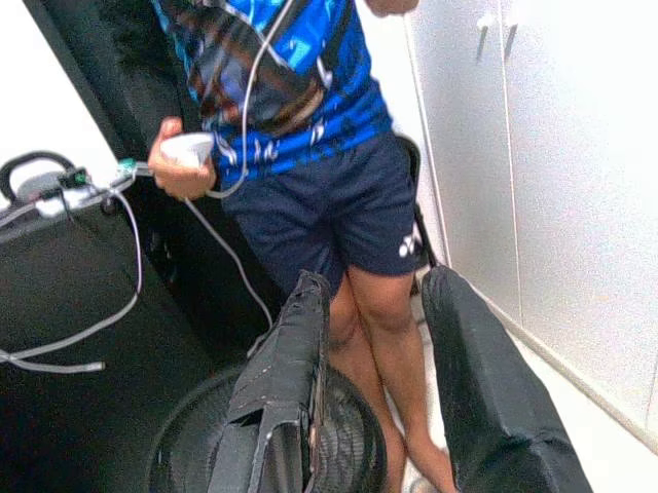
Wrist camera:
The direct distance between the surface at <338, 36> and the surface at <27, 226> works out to 58 cm.
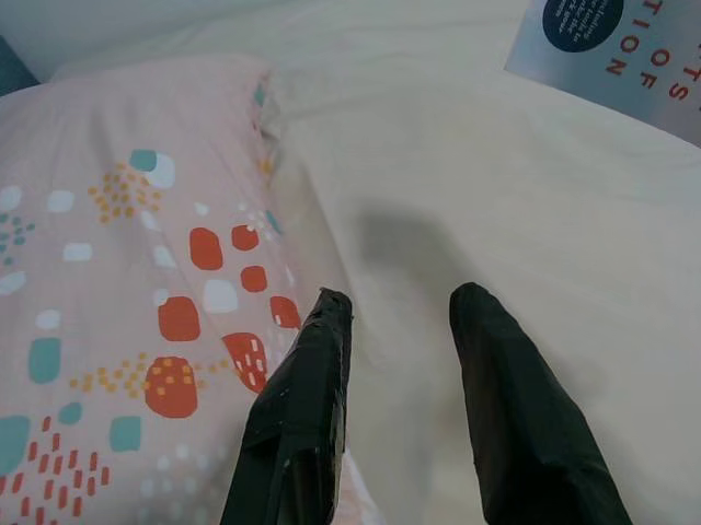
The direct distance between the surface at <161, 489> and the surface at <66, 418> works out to 6 cm.
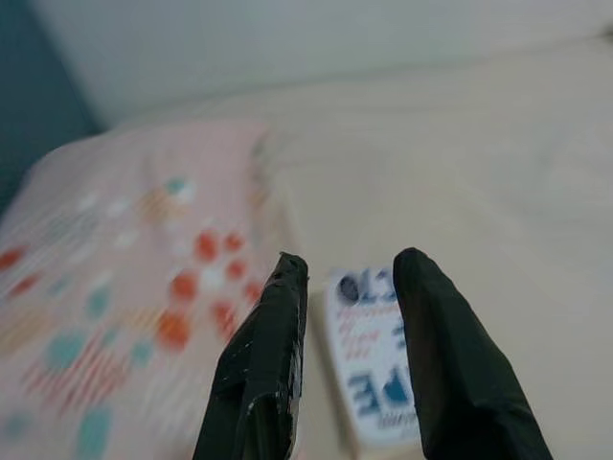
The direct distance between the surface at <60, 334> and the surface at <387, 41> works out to 85 cm.
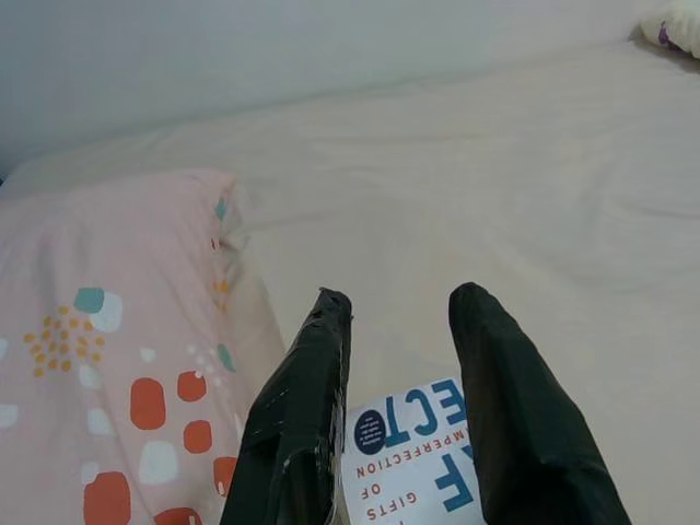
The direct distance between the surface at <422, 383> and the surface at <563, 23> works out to 81 cm.
